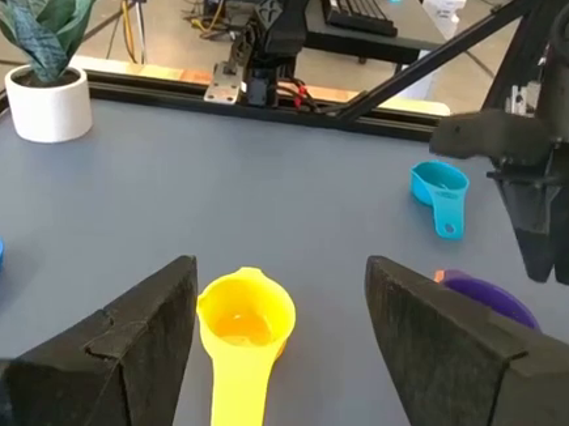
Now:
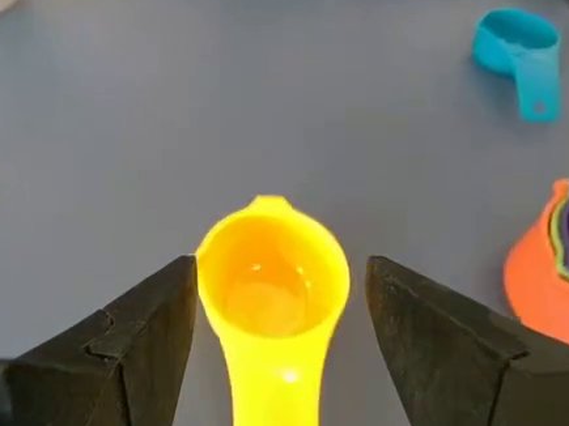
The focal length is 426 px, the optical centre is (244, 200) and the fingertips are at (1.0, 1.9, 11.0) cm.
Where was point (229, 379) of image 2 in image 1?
[213, 384]
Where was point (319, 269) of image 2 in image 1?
[277, 315]
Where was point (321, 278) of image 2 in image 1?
[278, 321]
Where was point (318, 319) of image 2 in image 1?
[274, 339]
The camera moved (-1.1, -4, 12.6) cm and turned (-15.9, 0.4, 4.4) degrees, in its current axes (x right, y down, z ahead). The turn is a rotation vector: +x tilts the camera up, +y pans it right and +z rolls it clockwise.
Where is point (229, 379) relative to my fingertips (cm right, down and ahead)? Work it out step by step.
Same point in image 1: (213, 384)
Lens distortion: small
Corrected for the turn = (213, 384) rotated by (15.9, -0.4, -4.4) degrees = (221, 258)
Parallax in y = 258 − 379 = -121 px
Pixels from centre = 258 − 200 = 58 px
Depth = (focal length × move down − pixels from centre × move ahead) ÷ parallax = (426 × (-4) − 58 × 12.6) ÷ (-121) = (-1704 − 730.8) ÷ (-121) = -2434.8 ÷ (-121) = 20.1 cm
Right of the camera = (x − centre x) × depth ÷ focal length = (229 − 244) × 20.1 ÷ 426 = -0.7 cm
Down from the camera = (y − centre y) × depth ÷ focal length = (379 − 200) × 20.1 ÷ 426 = 8.4 cm
Offset = (right, down, depth) − fingertips = (-0.7, 8.4, 20.1) − (1.0, 1.9, 11.0) = (-1.7, 6.5, 9.1) cm
Between the fingers? no
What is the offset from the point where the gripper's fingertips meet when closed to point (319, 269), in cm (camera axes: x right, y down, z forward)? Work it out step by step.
Same point in image 1: (277, 315)
Lens distortion: small
Corrected for the turn = (277, 315) rotated by (15.9, -0.4, -4.4) degrees = (277, 192)
Parallax in y = 192 − 269 = -77 px
Pixels from centre = 192 − 200 = -8 px
Depth = (focal length × move down − pixels from centre × move ahead) ÷ parallax = (426 × (-4) − (-8) × 12.6) ÷ (-77) = (-1704 − (-100.8)) ÷ (-77) = -1603.2 ÷ (-77) = 20.8 cm
Right of the camera = (x − centre x) × depth ÷ focal length = (319 − 244) × 20.8 ÷ 426 = 3.7 cm
Down from the camera = (y − centre y) × depth ÷ focal length = (269 − 200) × 20.8 ÷ 426 = 3.4 cm
Offset = (right, down, depth) − fingertips = (3.7, 3.4, 20.8) − (1.0, 1.9, 11.0) = (2.7, 1.5, 9.8) cm
Between the fingers? no
